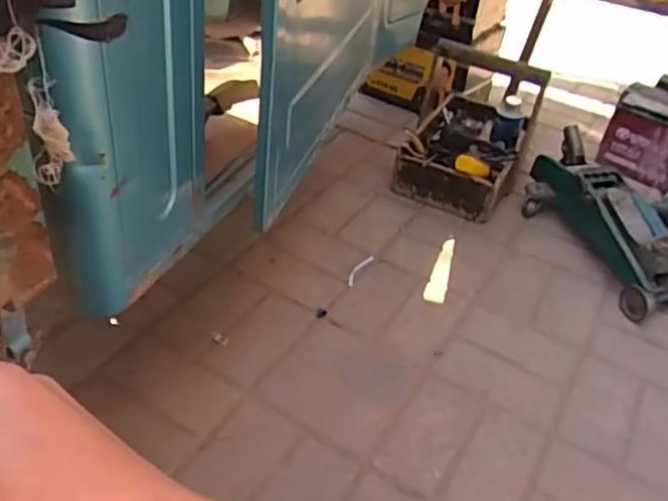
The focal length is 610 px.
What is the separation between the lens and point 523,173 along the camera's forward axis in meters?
1.360

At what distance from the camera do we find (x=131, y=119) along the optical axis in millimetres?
561

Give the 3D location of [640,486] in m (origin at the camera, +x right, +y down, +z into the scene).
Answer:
(0.416, 0.321, 0.825)

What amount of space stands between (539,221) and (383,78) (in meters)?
0.598

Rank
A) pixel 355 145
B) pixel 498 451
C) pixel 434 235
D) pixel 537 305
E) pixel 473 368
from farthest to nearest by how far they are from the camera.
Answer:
1. pixel 355 145
2. pixel 434 235
3. pixel 537 305
4. pixel 473 368
5. pixel 498 451

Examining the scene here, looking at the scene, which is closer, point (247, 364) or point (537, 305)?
point (247, 364)

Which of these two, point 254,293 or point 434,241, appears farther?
point 434,241

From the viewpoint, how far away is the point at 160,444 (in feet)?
2.646

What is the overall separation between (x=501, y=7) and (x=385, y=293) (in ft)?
2.955

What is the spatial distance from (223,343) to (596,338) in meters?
0.623

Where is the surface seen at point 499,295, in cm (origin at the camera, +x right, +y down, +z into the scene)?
(29.8, 8.1, 110.1)

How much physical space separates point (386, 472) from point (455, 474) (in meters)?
0.091

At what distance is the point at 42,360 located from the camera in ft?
2.852

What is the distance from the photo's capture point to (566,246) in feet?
3.963

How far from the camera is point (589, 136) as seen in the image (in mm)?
1572

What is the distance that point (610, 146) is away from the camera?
4.776ft

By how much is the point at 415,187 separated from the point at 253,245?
0.373 metres

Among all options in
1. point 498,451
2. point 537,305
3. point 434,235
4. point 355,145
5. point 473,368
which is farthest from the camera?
point 355,145

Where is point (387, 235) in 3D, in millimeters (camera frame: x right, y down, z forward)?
(104, -28, 1185)

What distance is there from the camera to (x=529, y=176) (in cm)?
133.5

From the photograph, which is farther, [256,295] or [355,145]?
[355,145]

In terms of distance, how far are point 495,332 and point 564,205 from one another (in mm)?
372

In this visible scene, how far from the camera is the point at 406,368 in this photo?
96.0cm
